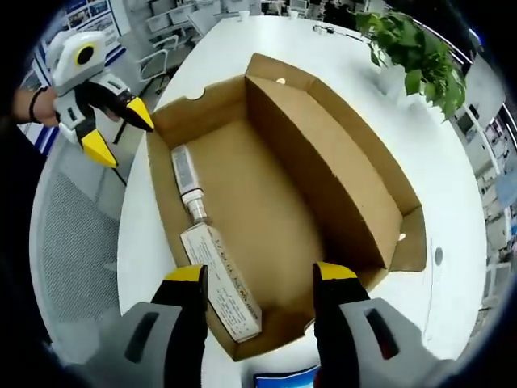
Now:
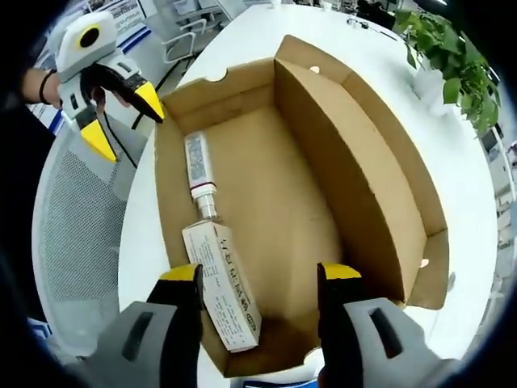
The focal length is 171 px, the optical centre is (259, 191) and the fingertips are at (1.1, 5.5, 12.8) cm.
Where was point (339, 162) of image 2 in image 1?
[309, 161]
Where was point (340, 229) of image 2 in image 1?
[319, 220]
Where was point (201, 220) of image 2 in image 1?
[196, 223]
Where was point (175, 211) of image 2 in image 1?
[171, 214]
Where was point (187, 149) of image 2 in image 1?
[174, 161]
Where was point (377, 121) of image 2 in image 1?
[341, 120]
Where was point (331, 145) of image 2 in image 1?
[300, 148]
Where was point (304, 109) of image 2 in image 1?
[274, 119]
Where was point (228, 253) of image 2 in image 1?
[222, 251]
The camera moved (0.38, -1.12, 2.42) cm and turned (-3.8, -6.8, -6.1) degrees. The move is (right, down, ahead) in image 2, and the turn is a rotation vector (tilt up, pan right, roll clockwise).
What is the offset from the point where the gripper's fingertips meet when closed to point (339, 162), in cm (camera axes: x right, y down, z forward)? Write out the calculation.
In image 1: (309, 161)
Lens distortion: small
Corrected for the turn = (309, 161) rotated by (3.8, 6.8, 6.1) degrees = (337, 154)
Disparity in y = 154 − 162 = -8 px, too small to triangulate
Depth by eye ≈ 13.6 cm
Right of the camera ≈ 7.0 cm
Down from the camera ≈ -2.5 cm
Offset = (right, down, depth) − fingertips = (7.0, -2.5, 13.6) − (1.1, 5.5, 12.8) = (5.9, -8.0, 0.8) cm
Between the fingers? no
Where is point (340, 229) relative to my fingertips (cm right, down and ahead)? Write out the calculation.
In image 1: (319, 220)
Lens distortion: too large to triangulate
Depth by eye ≈ 17.1 cm
Right of the camera ≈ 9.0 cm
Down from the camera ≈ 4.3 cm
Offset = (right, down, depth) − fingertips = (9.0, 4.3, 17.1) − (1.1, 5.5, 12.8) = (7.9, -1.2, 4.3) cm
Between the fingers? no
